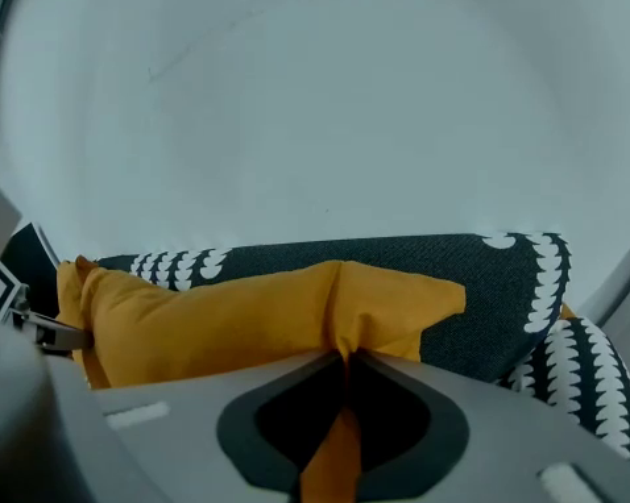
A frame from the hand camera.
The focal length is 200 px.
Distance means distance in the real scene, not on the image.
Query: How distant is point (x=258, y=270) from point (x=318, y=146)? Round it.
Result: About 0.16 m, straight-line.
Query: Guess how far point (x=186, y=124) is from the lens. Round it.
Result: About 0.21 m from the camera.
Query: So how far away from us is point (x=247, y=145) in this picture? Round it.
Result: Roughly 0.21 m.
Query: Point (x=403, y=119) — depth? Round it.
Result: About 0.16 m.
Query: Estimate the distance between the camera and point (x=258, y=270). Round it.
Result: Point (x=258, y=270) sits about 0.25 m away.
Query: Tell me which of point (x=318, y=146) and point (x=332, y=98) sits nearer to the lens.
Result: The nearer one is point (x=332, y=98).
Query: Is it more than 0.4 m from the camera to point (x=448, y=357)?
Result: no
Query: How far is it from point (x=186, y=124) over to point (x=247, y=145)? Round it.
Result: approx 0.09 m
